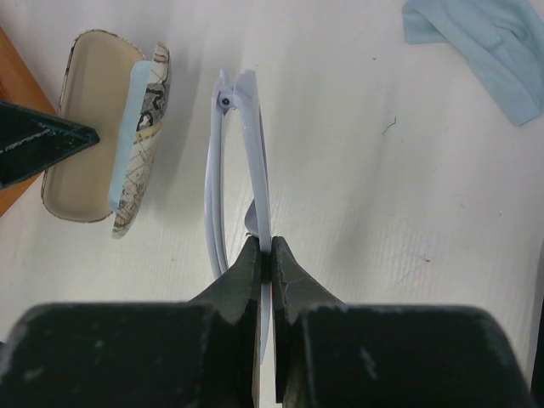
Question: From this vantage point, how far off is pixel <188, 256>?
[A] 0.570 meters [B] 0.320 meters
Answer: [B] 0.320 meters

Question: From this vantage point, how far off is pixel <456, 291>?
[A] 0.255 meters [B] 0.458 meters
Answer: [A] 0.255 meters

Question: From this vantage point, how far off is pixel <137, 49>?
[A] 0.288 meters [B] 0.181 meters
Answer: [A] 0.288 meters

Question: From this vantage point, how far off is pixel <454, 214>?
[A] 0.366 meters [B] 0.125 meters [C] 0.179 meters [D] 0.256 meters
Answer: [D] 0.256 meters

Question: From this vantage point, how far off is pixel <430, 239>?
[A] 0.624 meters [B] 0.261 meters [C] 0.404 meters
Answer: [B] 0.261 meters

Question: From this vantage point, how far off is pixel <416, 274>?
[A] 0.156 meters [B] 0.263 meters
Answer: [B] 0.263 meters

